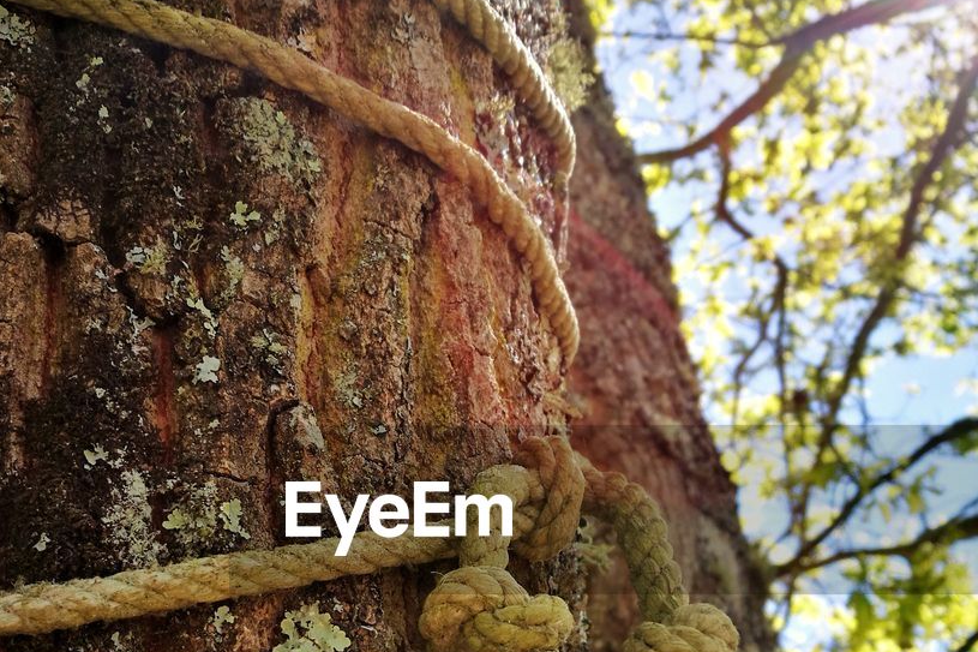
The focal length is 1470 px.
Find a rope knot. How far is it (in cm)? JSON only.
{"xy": [491, 617], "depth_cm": 48.4}
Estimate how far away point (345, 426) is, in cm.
51.6
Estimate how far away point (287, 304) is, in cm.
51.9
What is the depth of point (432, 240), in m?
0.562
